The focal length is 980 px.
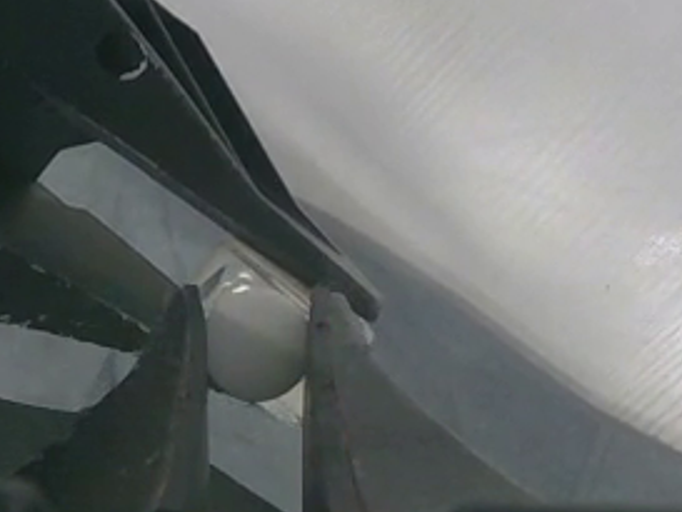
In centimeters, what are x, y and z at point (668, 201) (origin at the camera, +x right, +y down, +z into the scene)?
(12.8, -2.2, 39.1)

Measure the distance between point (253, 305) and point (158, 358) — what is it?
0.052m

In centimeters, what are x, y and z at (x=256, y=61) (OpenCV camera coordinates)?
(-3.9, -8.8, 43.5)

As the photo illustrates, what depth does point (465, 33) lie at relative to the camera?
41.1cm

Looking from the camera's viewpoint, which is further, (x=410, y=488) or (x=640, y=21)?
(x=640, y=21)

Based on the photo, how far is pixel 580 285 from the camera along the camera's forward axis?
0.401m

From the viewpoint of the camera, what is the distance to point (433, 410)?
0.372 m

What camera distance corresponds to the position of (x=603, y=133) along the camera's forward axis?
397mm

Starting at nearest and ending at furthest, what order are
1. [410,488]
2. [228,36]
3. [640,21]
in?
[410,488] < [640,21] < [228,36]

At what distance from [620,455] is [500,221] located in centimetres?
10.3

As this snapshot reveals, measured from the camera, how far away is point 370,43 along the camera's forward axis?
16.60 inches

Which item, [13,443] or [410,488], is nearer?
[410,488]

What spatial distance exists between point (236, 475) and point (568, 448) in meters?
0.140

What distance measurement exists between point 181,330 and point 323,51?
1.052 ft

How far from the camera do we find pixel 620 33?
1.295 feet

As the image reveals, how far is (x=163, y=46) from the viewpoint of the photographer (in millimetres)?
193

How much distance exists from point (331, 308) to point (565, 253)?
0.933 ft

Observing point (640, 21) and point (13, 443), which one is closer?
point (640, 21)

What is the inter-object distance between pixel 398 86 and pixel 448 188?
49mm

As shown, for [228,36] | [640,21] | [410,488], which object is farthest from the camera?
[228,36]

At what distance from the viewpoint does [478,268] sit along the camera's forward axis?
0.411 metres

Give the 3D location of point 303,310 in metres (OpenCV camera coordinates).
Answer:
(-0.007, 0.009, 0.168)

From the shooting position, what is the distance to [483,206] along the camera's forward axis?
1.346 feet
